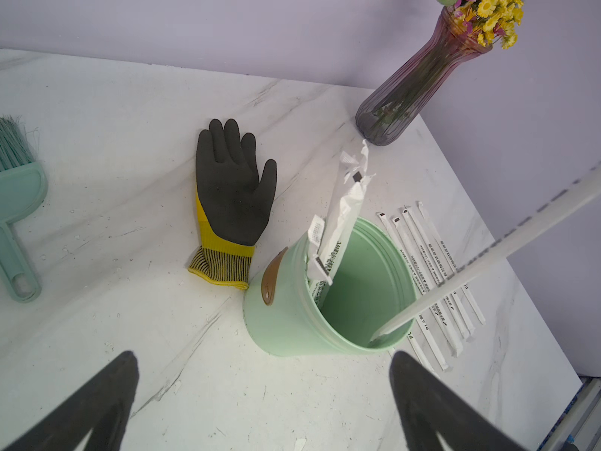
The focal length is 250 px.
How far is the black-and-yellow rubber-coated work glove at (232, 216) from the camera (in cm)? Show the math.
Real span ~ 22.3 cm
Edges: (228, 285), (238, 129)
Span in the image = sqrt((238 - 228)**2 + (285 - 129)**2) = 156 px
Distance from the camera = focal length * real span / span in the image = 250 * 22.3 / 156 = 35.7 cm
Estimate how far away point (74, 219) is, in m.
0.28
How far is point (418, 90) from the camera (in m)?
0.46
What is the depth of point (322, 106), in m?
0.54
